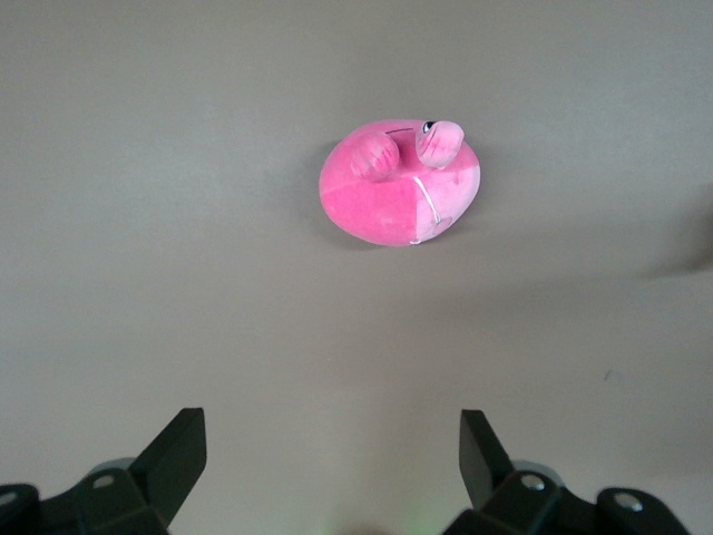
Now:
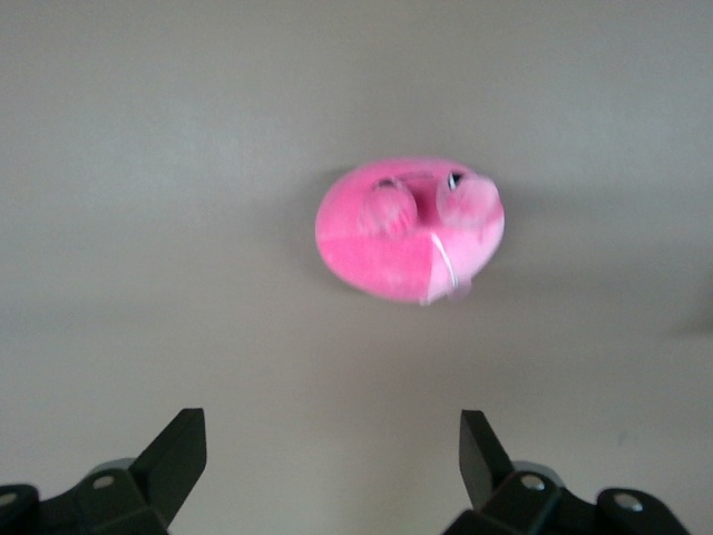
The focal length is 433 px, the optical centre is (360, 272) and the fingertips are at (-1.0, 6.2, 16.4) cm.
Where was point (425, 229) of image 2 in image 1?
[407, 171]
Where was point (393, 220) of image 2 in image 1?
[378, 157]
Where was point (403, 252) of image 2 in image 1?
[391, 193]
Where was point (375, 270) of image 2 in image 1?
[370, 213]
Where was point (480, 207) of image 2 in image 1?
[449, 143]
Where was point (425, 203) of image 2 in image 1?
[406, 150]
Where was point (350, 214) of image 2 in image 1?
[346, 165]
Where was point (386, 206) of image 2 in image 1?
[371, 146]
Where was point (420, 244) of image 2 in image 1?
[405, 184]
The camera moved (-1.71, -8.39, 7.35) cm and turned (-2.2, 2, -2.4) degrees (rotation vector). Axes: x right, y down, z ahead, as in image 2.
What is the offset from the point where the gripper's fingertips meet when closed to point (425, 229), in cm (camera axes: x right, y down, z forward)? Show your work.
In image 1: (407, 171)
Lens distortion: small
With the camera's turn undone = (407, 171) rotated by (2.2, -2, 2.4) degrees = (397, 155)
Shift in y = 155 - 229 = -74 px
Pixels from centre = 155 - 272 = -117 px
Depth = (focal length * move down - pixels from centre * move ahead) / shift = (433 * (-8.39) - (-117) * 7.35) / (-74) = (-3632.87 - (-859.95)) / (-74) = -2772.92 / (-74) = 37.5 cm
Right of the camera = (x - centre x) * depth / focal length = (425 - 360) * 37.5 / 433 = 5.6 cm
Down from the camera = (y - centre y) * depth / focal length = (229 - 272) * 37.5 / 433 = -3.7 cm
From the fingertips = (right, down, depth) - fingertips = (5.6, -3.7, 37.5) - (-1.0, 6.2, 16.4) = (6.6, -9.9, 21.1) cm
Between the fingers? no
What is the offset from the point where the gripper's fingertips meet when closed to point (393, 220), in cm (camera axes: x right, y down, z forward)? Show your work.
In image 1: (378, 157)
Lens distortion: small
With the camera's turn undone = (378, 157) rotated by (2.2, -2, 2.4) degrees = (368, 140)
Shift in y = 140 - 220 = -80 px
Pixels from centre = 140 - 272 = -132 px
Depth = (focal length * move down - pixels from centre * move ahead) / shift = (433 * (-8.39) - (-132) * 7.35) / (-80) = (-3632.87 - (-970.2)) / (-80) = -2662.67 / (-80) = 33.3 cm
Right of the camera = (x - centre x) * depth / focal length = (393 - 360) * 33.3 / 433 = 2.5 cm
Down from the camera = (y - centre y) * depth / focal length = (220 - 272) * 33.3 / 433 = -4.0 cm
From the fingertips = (right, down, depth) - fingertips = (2.5, -4.0, 33.3) - (-1.0, 6.2, 16.4) = (3.5, -10.2, 16.9) cm
Between the fingers? no
